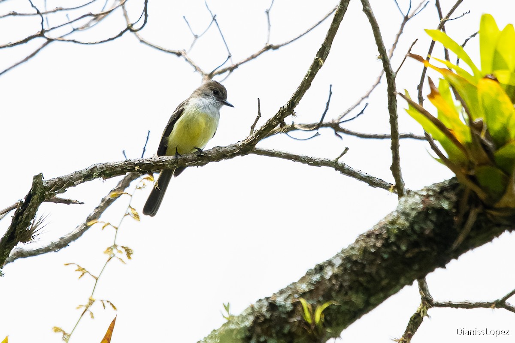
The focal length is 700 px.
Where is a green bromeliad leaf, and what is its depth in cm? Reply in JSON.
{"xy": [487, 42], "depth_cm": 79.2}
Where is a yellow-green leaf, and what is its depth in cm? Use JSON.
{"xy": [459, 87], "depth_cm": 77.7}
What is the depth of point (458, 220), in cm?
74.7
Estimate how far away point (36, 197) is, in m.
1.10
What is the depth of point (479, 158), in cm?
74.4
